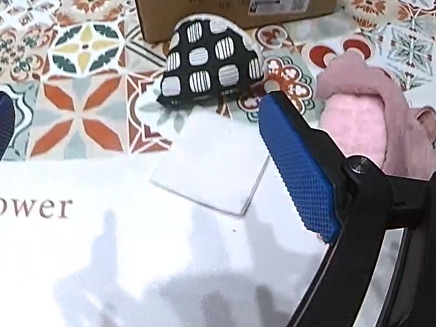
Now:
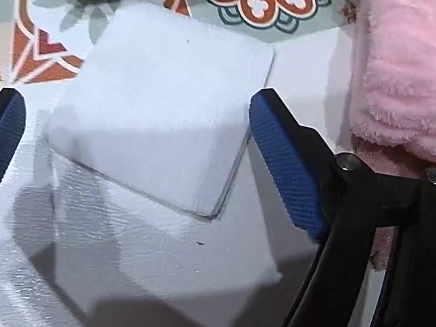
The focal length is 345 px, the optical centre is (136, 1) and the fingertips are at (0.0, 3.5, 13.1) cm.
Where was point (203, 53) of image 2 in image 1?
[237, 137]
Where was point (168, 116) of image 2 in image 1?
[218, 168]
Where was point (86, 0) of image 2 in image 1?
[171, 108]
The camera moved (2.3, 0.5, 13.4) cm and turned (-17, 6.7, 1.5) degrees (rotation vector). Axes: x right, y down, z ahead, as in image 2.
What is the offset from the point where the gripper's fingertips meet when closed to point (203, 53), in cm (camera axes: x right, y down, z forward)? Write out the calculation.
Same point in image 1: (237, 137)
Lens distortion: too large to triangulate
Depth: about 15.1 cm
Right of the camera = (x - centre x) * depth / focal length = (203 - 136) * 15.1 / 345 = 2.9 cm
Down from the camera = (y - centre y) * depth / focal length = (53 - 1) * 15.1 / 345 = 2.3 cm
From the fingertips = (right, down, depth) - fingertips = (2.9, 2.3, 15.1) - (0.0, 3.5, 13.1) = (2.9, -1.2, 2.0) cm
Would closing now pinch that exact spot? no
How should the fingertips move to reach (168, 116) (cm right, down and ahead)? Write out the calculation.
Same point in image 1: (218, 168)
Lens distortion: too large to triangulate
Depth: about 13.4 cm
Right of the camera = (x - centre x) * depth / focal length = (168 - 136) * 13.4 / 345 = 1.2 cm
Down from the camera = (y - centre y) * depth / focal length = (116 - 1) * 13.4 / 345 = 4.5 cm
From the fingertips = (right, down, depth) - fingertips = (1.2, 4.5, 13.4) - (0.0, 3.5, 13.1) = (1.2, 1.0, 0.3) cm
Would closing now pinch that exact spot? maybe
